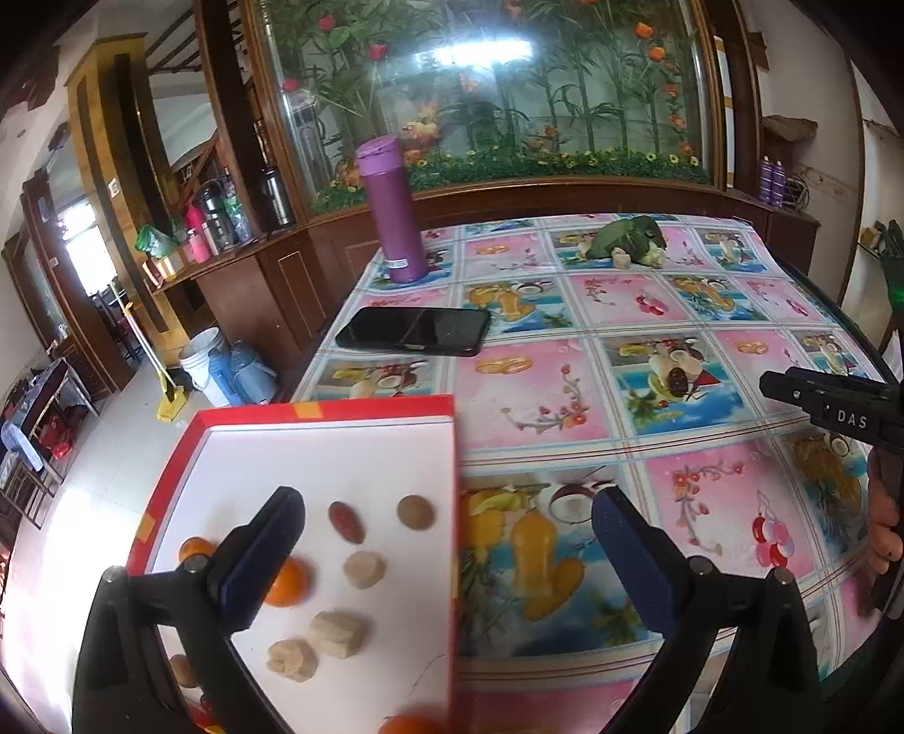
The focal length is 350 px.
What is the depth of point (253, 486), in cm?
24.7
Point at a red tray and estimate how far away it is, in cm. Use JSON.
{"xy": [187, 446], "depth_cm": 26.5}
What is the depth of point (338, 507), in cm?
21.1
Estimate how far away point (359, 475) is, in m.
0.248
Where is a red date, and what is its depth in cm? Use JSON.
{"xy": [346, 520], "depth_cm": 20.5}
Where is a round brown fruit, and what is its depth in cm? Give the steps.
Location: (417, 511)
Edge pixels: (396, 512), (436, 512)
Size in the image = 436 - 396 = 40 px
Physical size ≈ 2.5 cm
Depth = focal length · physical size / size in the image = 350 · 2.5 / 40 = 21.9 cm
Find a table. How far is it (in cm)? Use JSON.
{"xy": [650, 317], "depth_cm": 34.1}
